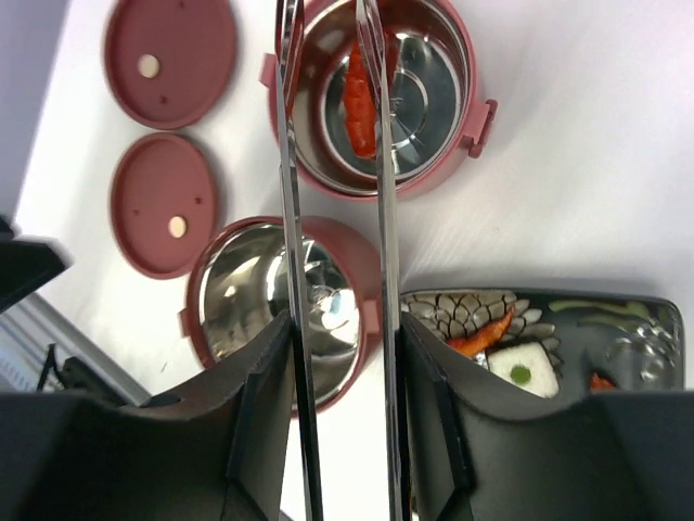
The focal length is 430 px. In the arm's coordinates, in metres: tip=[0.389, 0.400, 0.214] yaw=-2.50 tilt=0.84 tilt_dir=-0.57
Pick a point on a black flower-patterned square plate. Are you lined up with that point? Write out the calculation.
Black flower-patterned square plate: at (565, 346)
Going straight down, the gripper lands at: (444, 265)
Offset right in the picture: about 0.088 m
Offset up in the picture: about -0.054 m
Picture right, in the arm's axes = (cos(yaw), sin(yaw)) = (cos(-2.50), sin(-2.50)) = (-0.801, -0.598)
Picture up, in the arm's axes = (-sin(yaw), cos(yaw)) = (0.598, -0.801)
Move = offset right * picture right + offset up * picture up = 0.088 * (-0.801, -0.598) + (-0.054) * (0.598, -0.801) = (-0.103, -0.009) m
Goal = tip + move = (0.389, 0.400) + (-0.103, -0.009) = (0.286, 0.391) m
Distance to move = sqrt((-0.103)^2 + (-0.009)^2) = 0.103 m
Lined up (within 0.02 m)? 0.103 >= 0.02, so no
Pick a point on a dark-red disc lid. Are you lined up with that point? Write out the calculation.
Dark-red disc lid: at (169, 51)
Going straight down, the gripper lands at: (444, 265)
Offset right in the picture: about -0.256 m
Offset up in the picture: about 0.197 m
Picture right, in the arm's axes = (cos(yaw), sin(yaw)) = (cos(-2.50), sin(-2.50)) = (-0.801, -0.598)
Picture up, in the arm's axes = (-sin(yaw), cos(yaw)) = (0.598, -0.801)
Move = offset right * picture right + offset up * picture up = -0.256 * (-0.801, -0.598) + 0.197 * (0.598, -0.801) = (0.323, -0.005) m
Goal = tip + move = (0.389, 0.400) + (0.323, -0.005) = (0.712, 0.395) m
Distance to move = sqrt(0.323^2 + (-0.005)^2) = 0.323 m
Lined up (within 0.02 m)? 0.323 >= 0.02, so no
